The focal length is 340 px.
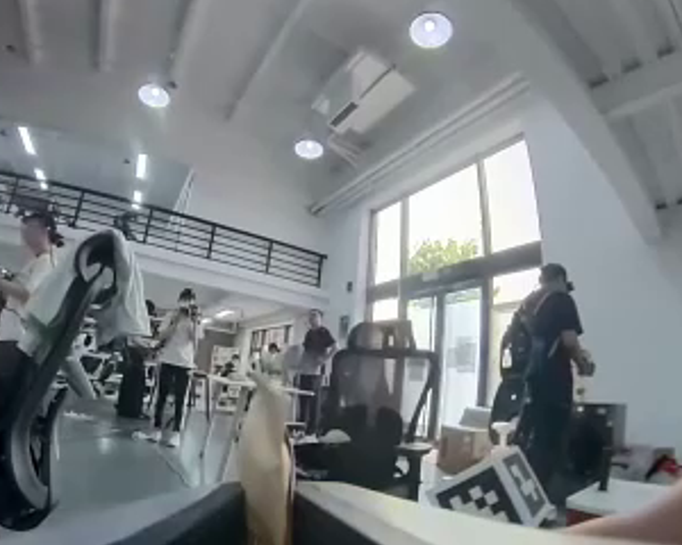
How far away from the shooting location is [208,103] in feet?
19.38

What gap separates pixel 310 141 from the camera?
575.6 centimetres

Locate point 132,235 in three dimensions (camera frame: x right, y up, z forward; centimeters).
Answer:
(-351.7, 72.4, 517.3)

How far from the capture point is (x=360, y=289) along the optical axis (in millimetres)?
6125

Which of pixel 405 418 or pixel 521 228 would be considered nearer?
pixel 405 418

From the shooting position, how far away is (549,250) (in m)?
3.94

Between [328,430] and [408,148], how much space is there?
4.86m

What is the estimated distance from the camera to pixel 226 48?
4959 millimetres

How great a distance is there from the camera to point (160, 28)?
4.54m

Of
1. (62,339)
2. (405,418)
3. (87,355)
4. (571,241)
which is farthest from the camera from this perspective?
(87,355)

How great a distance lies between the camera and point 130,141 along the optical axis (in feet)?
17.80

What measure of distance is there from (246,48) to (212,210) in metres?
2.90

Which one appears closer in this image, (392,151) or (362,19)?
(362,19)

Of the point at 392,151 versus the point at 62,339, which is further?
the point at 392,151

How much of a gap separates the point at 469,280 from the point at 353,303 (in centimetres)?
203.2

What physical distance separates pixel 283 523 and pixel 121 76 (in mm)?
7317

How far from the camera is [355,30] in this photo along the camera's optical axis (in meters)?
4.61

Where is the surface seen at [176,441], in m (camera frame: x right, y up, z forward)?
(-1.516, -1.614, 2.736)

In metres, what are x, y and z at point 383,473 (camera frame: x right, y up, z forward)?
(0.194, -0.787, 1.242)

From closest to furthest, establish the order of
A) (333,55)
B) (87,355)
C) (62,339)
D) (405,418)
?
(62,339), (405,418), (87,355), (333,55)

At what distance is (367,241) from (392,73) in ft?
9.31

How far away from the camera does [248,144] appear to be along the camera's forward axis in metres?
6.55

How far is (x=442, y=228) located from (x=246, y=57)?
13.779ft
